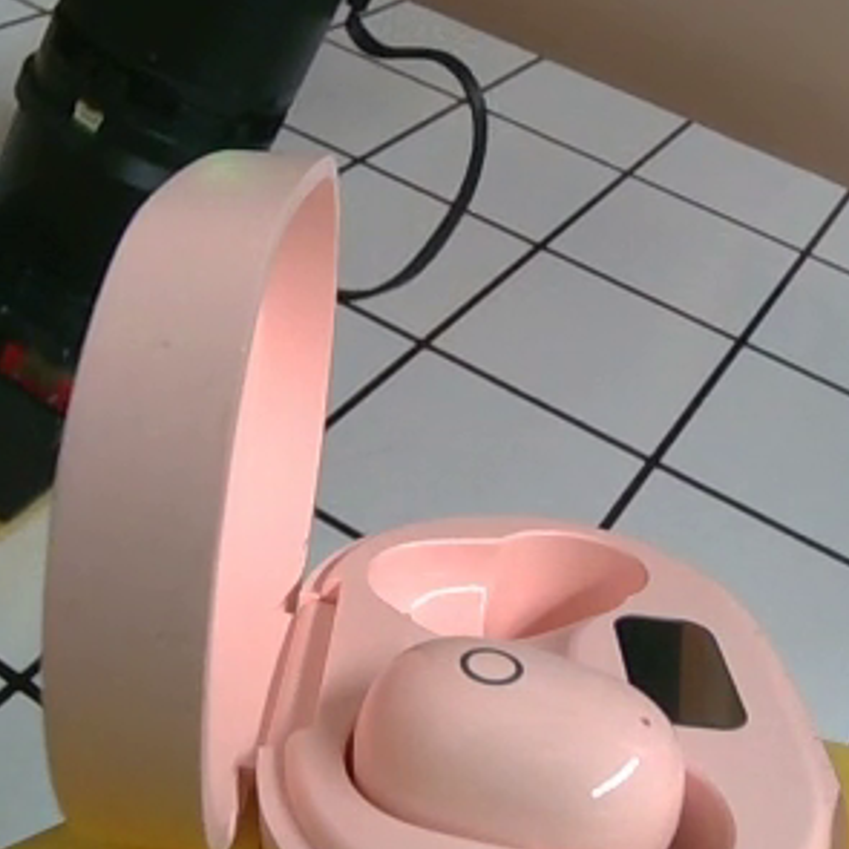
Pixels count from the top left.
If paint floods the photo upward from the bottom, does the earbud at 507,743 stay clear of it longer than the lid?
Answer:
no
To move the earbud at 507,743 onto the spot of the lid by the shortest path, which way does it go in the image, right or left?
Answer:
left
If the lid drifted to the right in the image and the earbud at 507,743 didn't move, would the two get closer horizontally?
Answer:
yes
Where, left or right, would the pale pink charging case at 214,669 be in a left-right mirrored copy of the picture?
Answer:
right
